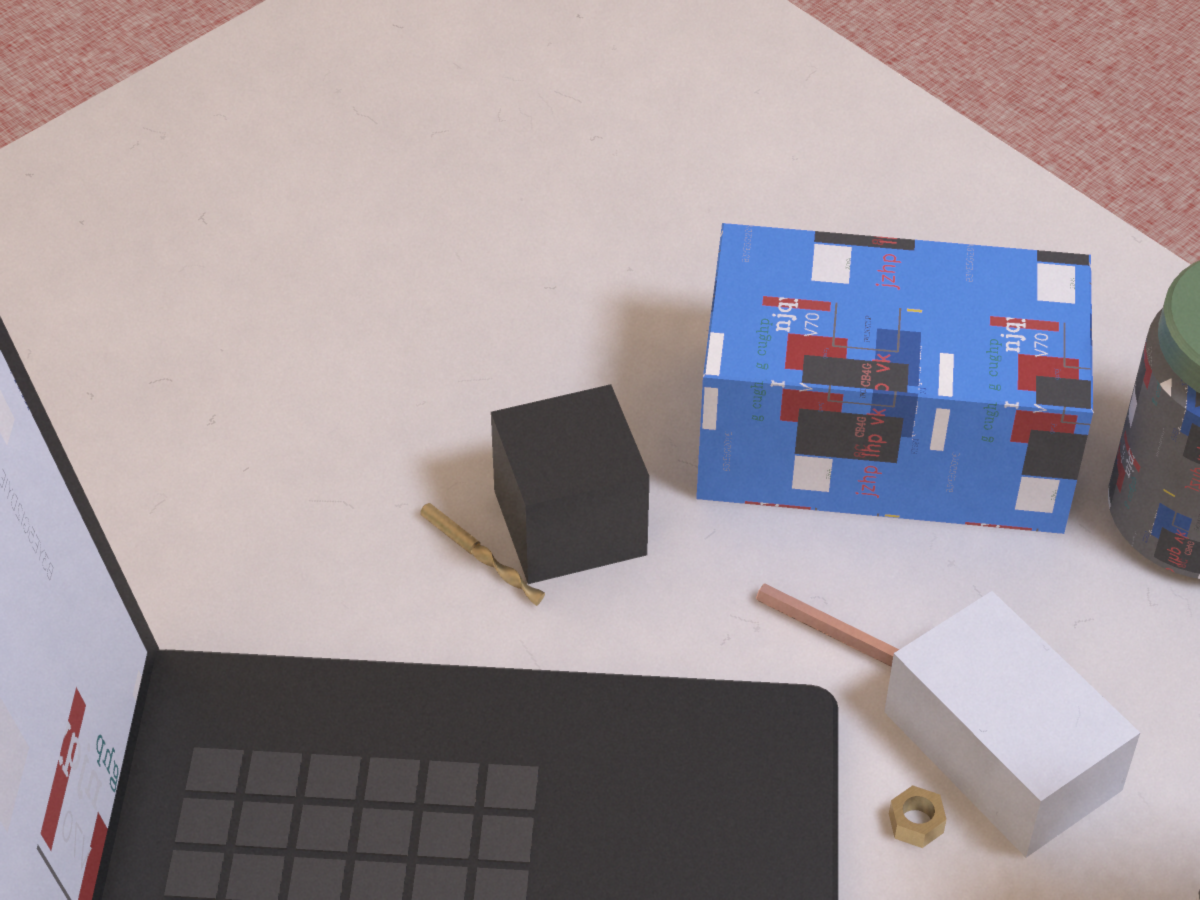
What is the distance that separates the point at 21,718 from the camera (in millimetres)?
696

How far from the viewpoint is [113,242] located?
0.95 meters

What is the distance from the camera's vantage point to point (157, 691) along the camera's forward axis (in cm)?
80.4

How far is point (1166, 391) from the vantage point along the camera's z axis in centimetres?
79.4

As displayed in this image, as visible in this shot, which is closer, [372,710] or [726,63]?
[372,710]

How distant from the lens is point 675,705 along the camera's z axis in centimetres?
80.1

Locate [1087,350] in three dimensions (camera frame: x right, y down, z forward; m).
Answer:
(0.165, -0.034, 0.829)

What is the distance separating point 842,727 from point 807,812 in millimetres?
44

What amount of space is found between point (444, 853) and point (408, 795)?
2.4 cm

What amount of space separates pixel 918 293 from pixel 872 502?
0.247ft

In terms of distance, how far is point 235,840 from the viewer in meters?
0.77

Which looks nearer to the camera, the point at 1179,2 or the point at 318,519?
the point at 318,519

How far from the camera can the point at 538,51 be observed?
3.369 ft

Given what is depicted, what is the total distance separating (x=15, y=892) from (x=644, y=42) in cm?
48.9

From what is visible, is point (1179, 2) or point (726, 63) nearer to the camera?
point (726, 63)

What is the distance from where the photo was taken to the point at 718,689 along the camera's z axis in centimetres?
80.5

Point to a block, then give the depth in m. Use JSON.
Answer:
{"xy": [1010, 722], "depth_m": 0.771}

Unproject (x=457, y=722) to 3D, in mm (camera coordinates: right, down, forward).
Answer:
(-46, 88, 796)
